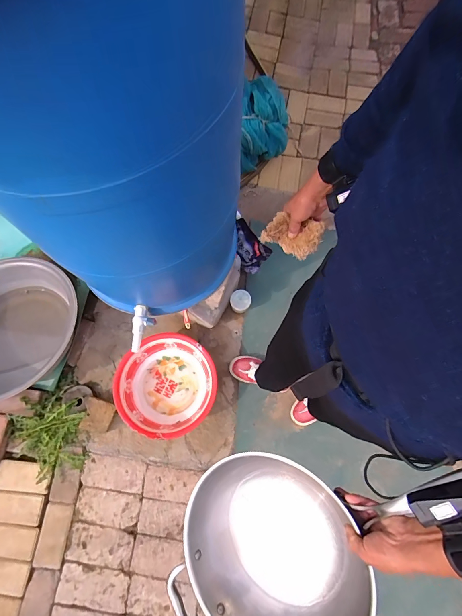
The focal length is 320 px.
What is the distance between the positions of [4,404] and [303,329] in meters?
1.191

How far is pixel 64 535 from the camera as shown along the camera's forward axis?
1.078m

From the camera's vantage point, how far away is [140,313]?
3.284 ft

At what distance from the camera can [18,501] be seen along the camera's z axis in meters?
1.099

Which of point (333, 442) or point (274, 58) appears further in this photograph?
point (274, 58)

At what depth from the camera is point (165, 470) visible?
1.150 metres

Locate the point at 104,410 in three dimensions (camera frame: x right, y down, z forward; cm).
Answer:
(-46.2, 37.3, 116.4)

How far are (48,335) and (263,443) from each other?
3.309ft

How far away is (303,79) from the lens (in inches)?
63.47

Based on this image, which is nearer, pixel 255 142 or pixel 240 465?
pixel 240 465

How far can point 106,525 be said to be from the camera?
109.8cm

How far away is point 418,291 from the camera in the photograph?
8.59 inches

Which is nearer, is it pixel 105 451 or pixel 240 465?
pixel 240 465

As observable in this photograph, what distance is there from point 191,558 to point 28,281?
1166 mm

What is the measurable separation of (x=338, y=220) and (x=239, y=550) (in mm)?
610

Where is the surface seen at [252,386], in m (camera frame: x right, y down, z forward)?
(0.083, 0.312, 1.264)

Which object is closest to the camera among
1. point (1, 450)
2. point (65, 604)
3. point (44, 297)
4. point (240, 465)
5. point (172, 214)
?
point (240, 465)

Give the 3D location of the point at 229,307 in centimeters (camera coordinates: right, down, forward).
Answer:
(-0.6, -0.1, 132.0)

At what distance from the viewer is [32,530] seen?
1.071 meters

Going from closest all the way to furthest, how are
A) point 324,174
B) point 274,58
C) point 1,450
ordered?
point 324,174
point 1,450
point 274,58

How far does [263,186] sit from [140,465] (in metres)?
1.262

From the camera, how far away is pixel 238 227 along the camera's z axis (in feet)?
3.821

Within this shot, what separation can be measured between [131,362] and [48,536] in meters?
0.624
